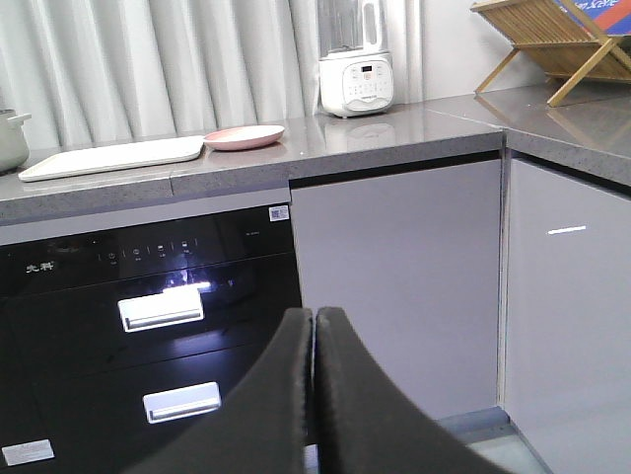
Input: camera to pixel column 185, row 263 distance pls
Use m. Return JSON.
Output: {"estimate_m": 1.024}
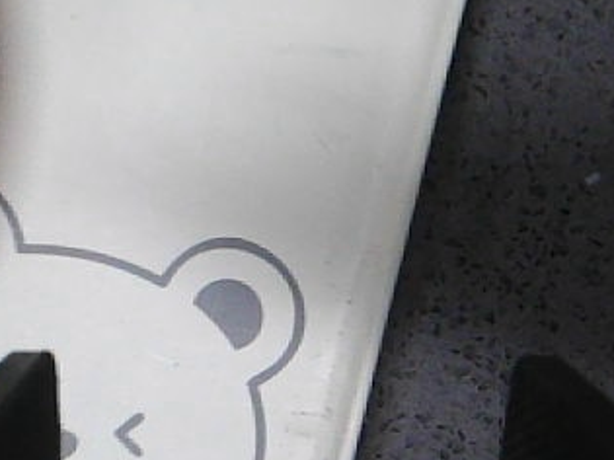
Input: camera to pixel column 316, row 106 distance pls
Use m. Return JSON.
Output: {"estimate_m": 0.219}
